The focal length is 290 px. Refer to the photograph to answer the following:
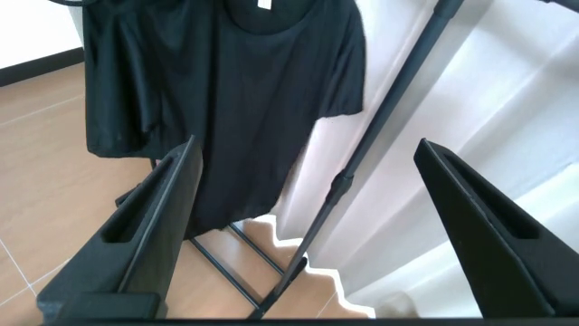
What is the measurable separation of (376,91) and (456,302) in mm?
599

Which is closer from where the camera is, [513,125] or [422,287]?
[513,125]

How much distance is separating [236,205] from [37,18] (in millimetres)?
1364

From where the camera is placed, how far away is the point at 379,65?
60.2 cm

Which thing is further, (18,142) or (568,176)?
(18,142)

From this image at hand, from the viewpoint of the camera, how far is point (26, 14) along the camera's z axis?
1297 millimetres

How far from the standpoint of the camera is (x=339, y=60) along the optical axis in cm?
54.1

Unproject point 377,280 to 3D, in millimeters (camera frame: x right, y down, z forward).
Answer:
(295, 380, 937)

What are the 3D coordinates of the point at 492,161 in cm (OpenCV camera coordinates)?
(38.5, -0.2, 53.7)

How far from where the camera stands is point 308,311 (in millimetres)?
1150

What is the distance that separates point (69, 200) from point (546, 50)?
61.85 inches

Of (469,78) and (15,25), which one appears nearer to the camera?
(469,78)

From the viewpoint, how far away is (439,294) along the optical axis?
815 mm

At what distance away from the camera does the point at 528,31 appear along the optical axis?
42.5 cm

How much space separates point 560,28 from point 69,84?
6.676 ft

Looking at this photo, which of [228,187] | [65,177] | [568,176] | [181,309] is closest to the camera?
[568,176]

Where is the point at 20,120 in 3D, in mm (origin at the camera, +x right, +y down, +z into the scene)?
(-1300, -203, 1410)

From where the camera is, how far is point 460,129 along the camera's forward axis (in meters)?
0.58

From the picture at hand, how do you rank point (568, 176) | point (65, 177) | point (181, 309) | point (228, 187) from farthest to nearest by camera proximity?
1. point (65, 177)
2. point (181, 309)
3. point (228, 187)
4. point (568, 176)

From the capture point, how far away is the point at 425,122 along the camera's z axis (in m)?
0.56

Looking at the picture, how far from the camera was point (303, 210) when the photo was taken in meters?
1.08

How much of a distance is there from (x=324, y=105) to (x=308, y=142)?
18.2 cm

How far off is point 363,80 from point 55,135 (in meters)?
1.52
